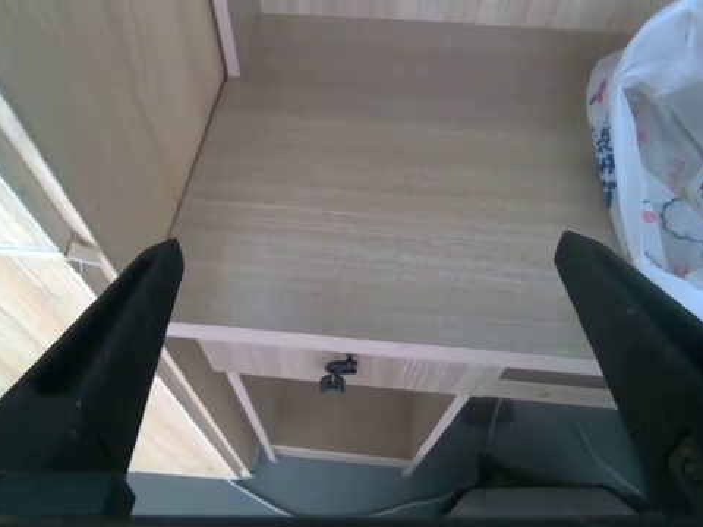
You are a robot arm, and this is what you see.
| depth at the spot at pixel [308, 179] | 0.463 m |
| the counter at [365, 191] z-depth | 0.459 m |
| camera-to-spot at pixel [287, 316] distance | 0.378 m |
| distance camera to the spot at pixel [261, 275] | 0.398 m |
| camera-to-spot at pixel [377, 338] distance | 0.372 m |
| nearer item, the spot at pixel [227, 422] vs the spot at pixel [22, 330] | the spot at pixel [22, 330] |
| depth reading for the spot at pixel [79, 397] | 0.077 m |
